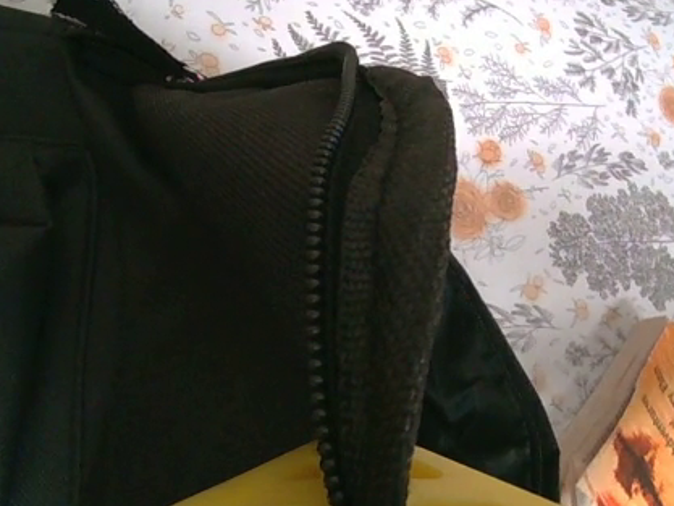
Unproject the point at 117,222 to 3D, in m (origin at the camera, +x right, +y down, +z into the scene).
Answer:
(-0.100, -0.014, 0.288)

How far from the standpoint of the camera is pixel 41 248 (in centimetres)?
27.9

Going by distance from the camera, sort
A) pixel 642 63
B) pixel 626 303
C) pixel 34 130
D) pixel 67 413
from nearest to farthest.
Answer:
pixel 67 413 → pixel 34 130 → pixel 626 303 → pixel 642 63

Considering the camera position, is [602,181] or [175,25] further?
[602,181]

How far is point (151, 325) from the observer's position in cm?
27.6

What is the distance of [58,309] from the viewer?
10.92 inches

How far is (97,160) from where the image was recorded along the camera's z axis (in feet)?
0.965

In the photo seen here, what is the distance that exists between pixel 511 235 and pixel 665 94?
0.253 metres

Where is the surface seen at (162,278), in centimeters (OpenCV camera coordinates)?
(-7.7, 1.1, 27.9)

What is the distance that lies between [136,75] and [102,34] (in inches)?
1.17

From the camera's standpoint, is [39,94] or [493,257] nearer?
[39,94]

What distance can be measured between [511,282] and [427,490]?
0.382 metres

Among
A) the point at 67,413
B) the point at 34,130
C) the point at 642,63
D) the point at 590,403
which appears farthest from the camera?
the point at 642,63

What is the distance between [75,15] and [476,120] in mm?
280

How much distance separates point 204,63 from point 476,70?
0.212 m

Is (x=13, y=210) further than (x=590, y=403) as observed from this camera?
No

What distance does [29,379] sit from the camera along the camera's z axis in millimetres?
263

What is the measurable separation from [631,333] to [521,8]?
27.9 cm

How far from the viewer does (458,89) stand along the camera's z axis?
468 mm

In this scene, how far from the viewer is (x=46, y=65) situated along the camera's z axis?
30.4 cm

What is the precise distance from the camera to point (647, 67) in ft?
1.873

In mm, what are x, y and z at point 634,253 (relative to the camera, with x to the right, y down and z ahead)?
(240, 0, 501)

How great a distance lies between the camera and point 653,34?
58.8 centimetres
